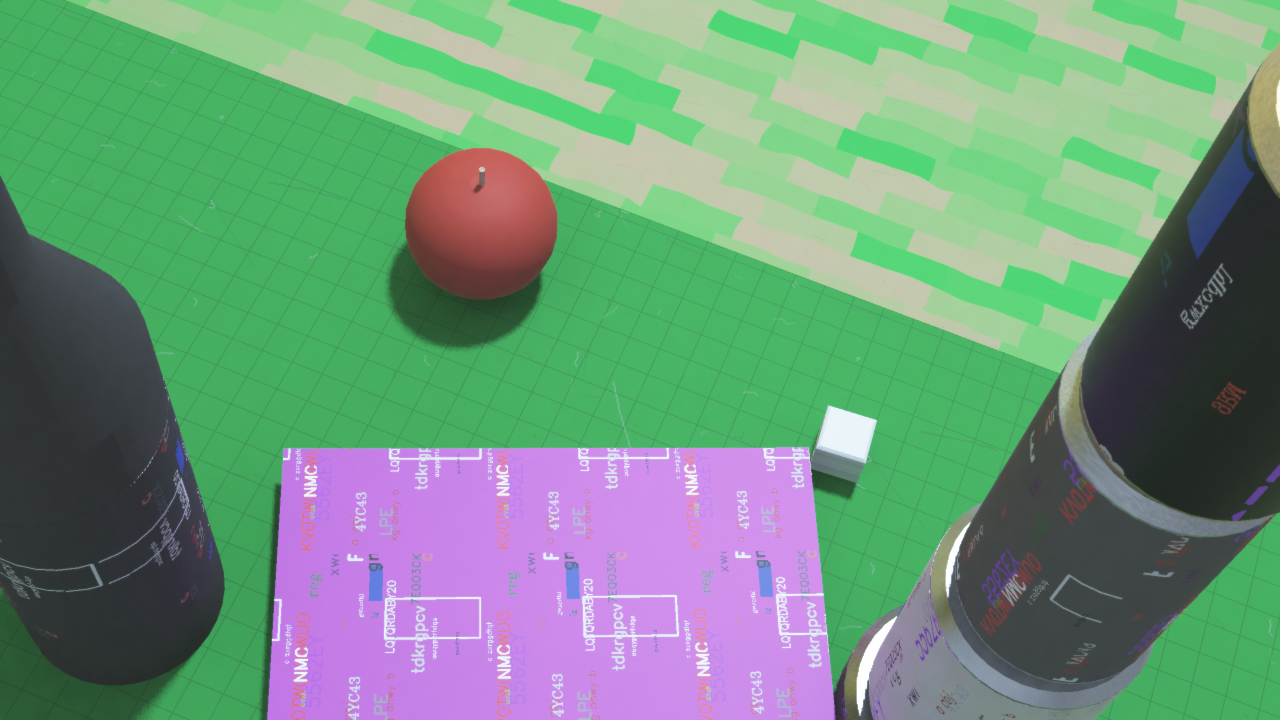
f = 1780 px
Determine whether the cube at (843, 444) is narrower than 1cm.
no
